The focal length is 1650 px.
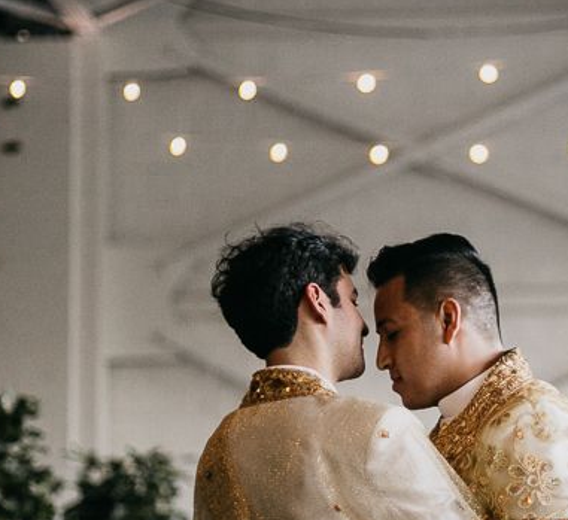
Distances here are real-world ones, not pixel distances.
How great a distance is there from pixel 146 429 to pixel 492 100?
428 cm

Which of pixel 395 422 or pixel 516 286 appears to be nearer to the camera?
pixel 395 422

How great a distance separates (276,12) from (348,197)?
6.04ft

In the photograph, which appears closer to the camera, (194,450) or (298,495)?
(298,495)

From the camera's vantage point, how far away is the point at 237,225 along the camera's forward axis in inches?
584

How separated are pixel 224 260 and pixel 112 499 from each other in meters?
9.69

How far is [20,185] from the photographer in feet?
49.0

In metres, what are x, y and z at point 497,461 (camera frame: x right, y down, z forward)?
(0.31, 0.29, 2.37)

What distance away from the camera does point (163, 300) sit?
1493 cm

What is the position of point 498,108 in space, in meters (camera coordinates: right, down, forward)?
(1.90, -1.35, 14.70)

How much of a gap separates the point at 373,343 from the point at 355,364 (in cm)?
1226

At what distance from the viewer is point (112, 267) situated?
15.0 metres

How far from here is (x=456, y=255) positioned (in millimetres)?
2542

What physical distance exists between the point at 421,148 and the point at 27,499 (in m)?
6.78

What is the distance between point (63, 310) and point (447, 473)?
1266cm

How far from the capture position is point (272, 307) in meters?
2.39

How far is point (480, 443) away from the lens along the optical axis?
241 cm

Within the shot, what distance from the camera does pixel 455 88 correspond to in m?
14.8

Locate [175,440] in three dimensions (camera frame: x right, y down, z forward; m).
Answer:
(-0.98, 1.62, 14.78)

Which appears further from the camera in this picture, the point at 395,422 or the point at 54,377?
the point at 54,377

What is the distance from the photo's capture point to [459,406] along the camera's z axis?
2.52 metres
